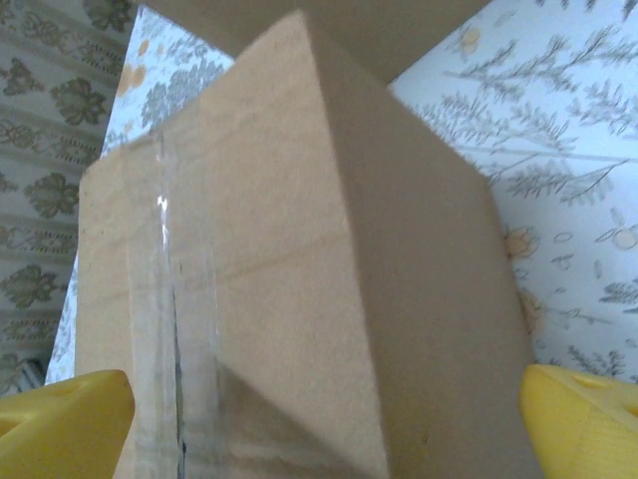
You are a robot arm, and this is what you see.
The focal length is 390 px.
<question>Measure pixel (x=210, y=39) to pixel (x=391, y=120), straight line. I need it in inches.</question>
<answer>5.3 in</answer>
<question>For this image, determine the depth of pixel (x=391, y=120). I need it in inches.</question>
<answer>4.8 in</answer>
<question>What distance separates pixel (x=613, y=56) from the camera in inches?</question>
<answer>7.8 in</answer>
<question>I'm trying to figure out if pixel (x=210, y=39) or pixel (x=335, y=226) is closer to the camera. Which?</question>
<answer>pixel (x=335, y=226)</answer>
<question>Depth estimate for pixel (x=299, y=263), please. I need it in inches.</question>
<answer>3.5 in</answer>
